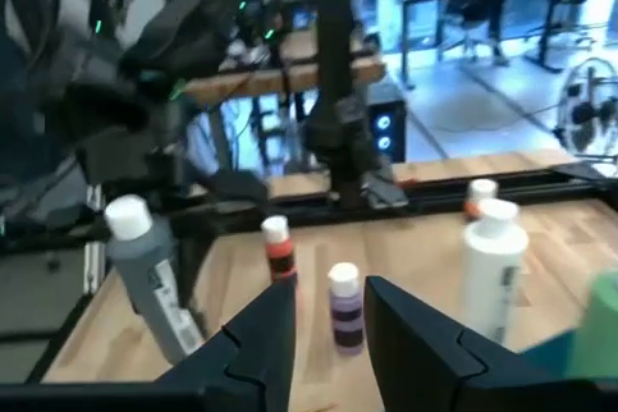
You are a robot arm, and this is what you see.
[request] Would the centre of the photo get closer to the white cap @ column 128, row 216 if the white cap @ column 128, row 216 were nudged slightly rightward?
[reply] Yes
[request] Turn this photo upside down. Is the gripper then to the left or right of the white cap @ column 128, row 216?
[reply] Left
